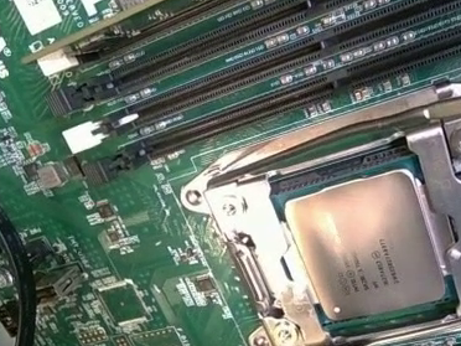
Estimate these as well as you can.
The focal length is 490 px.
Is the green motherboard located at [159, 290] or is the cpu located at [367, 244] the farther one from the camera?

The green motherboard.

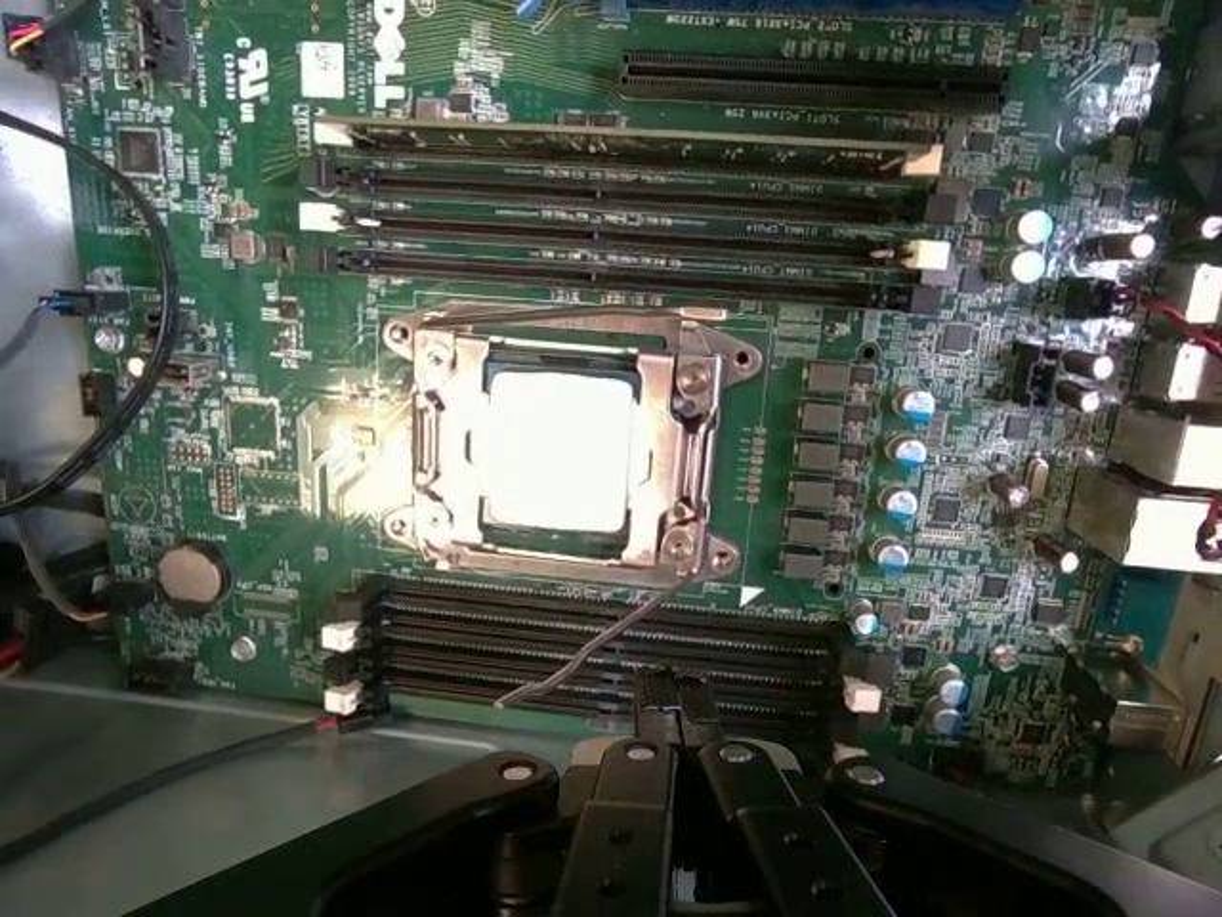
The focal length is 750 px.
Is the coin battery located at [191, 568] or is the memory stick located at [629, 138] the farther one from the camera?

The coin battery.

